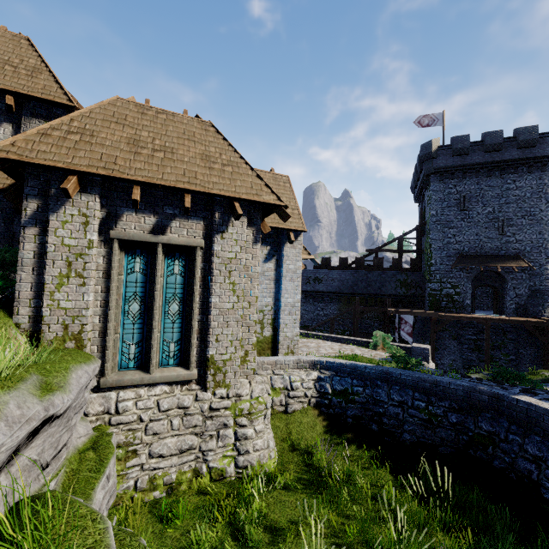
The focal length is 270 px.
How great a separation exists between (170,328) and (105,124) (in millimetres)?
5954

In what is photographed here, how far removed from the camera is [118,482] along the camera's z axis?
6496mm

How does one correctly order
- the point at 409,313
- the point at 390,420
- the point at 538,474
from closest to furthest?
the point at 538,474 → the point at 390,420 → the point at 409,313

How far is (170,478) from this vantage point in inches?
276

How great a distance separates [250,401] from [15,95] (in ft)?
38.7

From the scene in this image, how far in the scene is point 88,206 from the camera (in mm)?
6715

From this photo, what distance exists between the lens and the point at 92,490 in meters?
4.38

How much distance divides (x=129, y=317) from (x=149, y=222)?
2.61m

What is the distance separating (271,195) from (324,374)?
6817 millimetres

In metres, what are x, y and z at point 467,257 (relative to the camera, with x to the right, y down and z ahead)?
(18.53, -1.60, 26.30)

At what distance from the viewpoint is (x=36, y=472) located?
13.5 ft

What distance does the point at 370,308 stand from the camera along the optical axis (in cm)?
2811

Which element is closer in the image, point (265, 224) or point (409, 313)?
point (265, 224)

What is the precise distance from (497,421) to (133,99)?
1482cm

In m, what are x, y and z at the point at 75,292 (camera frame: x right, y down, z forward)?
(-4.77, 0.44, 6.57)

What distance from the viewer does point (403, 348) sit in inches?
689

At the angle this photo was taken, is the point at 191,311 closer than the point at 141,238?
No

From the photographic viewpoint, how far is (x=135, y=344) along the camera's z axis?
7383mm

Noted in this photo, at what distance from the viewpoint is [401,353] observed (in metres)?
10.7

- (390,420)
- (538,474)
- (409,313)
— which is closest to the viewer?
(538,474)

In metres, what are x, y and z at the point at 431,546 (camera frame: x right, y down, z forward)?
(3.23, 5.62, 5.67)

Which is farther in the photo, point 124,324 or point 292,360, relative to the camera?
point 292,360

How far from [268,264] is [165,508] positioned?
8485 millimetres
